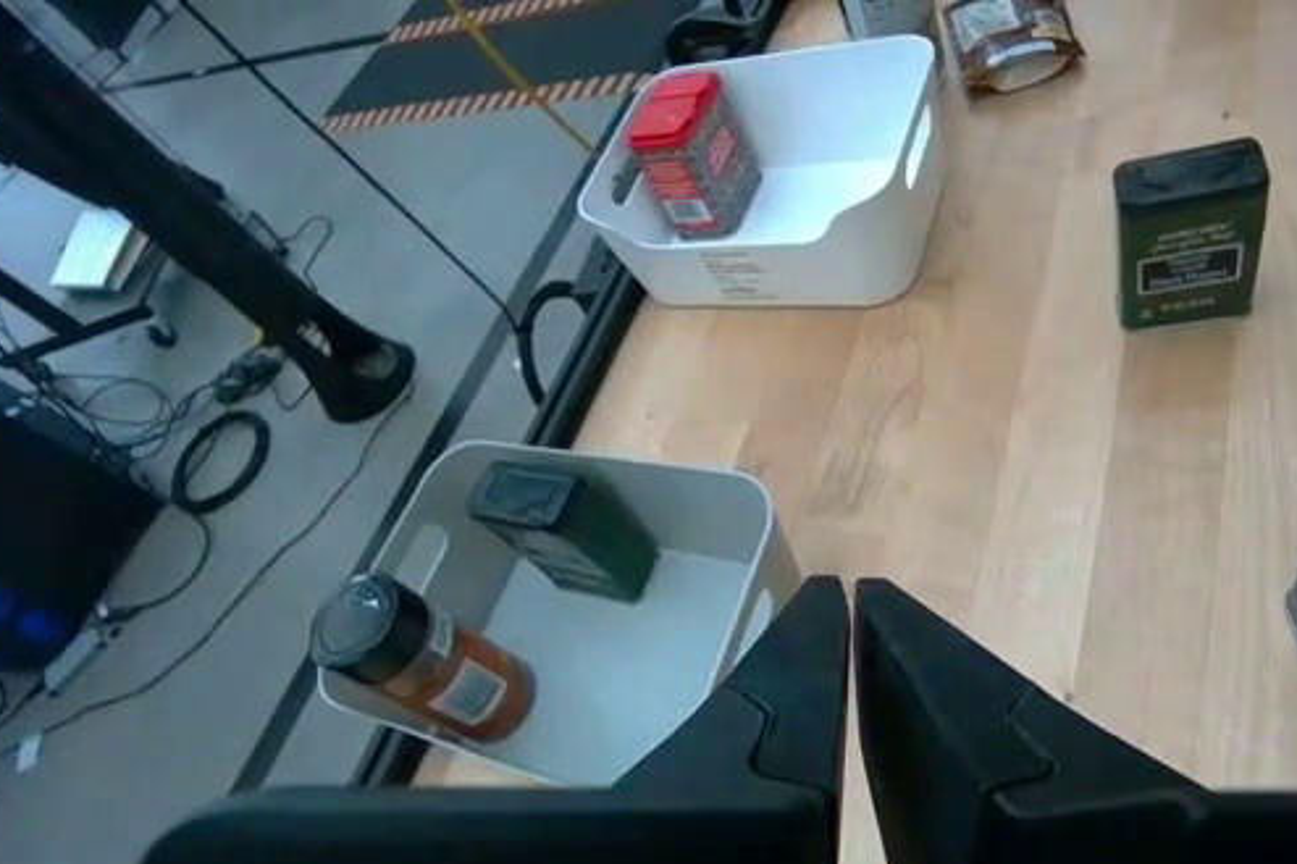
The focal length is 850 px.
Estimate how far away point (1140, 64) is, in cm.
51.9
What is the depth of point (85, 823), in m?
1.637
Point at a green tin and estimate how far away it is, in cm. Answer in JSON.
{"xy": [1188, 193], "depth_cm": 35.1}
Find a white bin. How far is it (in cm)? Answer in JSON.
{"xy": [830, 103], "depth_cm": 52.1}
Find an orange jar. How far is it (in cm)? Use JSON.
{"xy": [387, 642], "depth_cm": 34.3}
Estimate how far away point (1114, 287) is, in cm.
43.8
